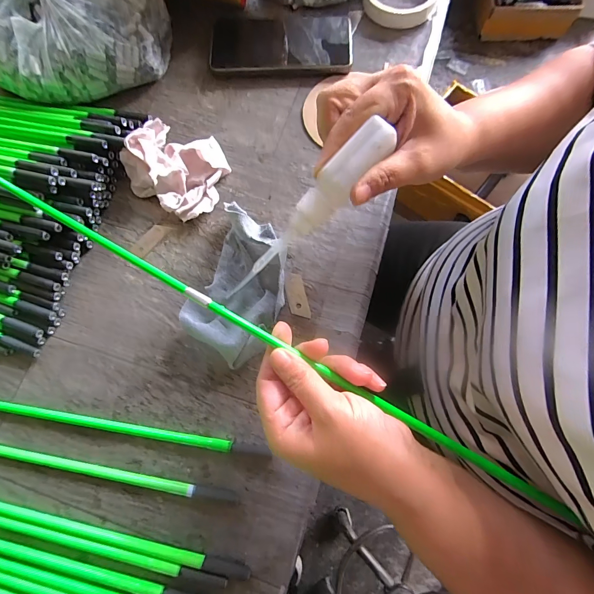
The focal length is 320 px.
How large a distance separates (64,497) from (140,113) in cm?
38.9

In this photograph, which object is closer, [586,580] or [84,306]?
[586,580]

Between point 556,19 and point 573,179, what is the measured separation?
1.56 m

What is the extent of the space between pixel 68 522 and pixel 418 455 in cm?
28.7

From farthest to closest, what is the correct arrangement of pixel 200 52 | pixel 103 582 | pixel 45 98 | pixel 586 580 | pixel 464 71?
pixel 464 71 → pixel 200 52 → pixel 45 98 → pixel 103 582 → pixel 586 580

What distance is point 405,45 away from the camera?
381mm

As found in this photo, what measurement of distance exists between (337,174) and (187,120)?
0.841 feet

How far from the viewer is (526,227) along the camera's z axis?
0.20 m

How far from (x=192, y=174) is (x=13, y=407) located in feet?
0.90

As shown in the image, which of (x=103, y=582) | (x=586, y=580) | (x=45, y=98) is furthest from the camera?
(x=45, y=98)

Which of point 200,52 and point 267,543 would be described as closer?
point 267,543

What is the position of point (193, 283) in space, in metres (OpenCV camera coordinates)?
(-0.102, -0.013, 0.319)

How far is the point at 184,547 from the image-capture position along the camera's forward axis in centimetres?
26.0

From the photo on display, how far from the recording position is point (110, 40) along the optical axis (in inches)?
12.91

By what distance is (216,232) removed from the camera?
1.086ft

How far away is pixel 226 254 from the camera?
0.32 metres

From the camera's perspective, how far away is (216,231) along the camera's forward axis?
1.087 ft

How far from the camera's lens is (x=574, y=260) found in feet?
0.59

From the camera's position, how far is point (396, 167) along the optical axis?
208 millimetres

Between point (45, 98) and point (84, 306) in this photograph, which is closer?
point (84, 306)

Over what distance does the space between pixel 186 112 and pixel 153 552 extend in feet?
1.41

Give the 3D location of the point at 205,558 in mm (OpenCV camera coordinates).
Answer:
(-73, 208, 256)

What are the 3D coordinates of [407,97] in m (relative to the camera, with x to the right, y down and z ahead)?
(0.069, -0.125, 0.201)
